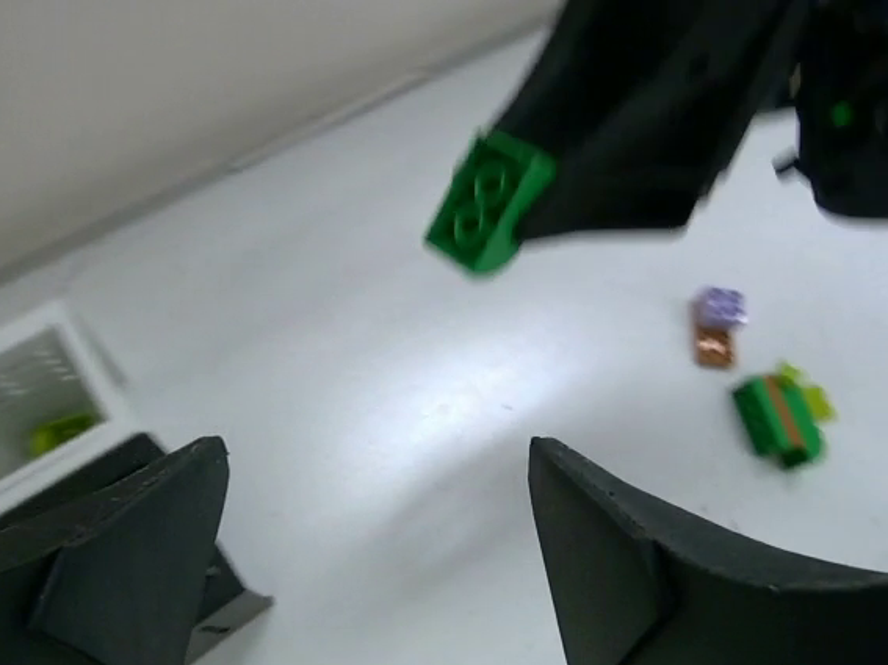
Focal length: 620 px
Determine if the end effector, advanced 5 centimeters along its pointing direction, would still be short of the green brick located at (x=506, y=172).
Options: Yes | No
Yes
State whether the green brick located at (x=506, y=172) appears left or right of the gripper.
Options: right | left
right
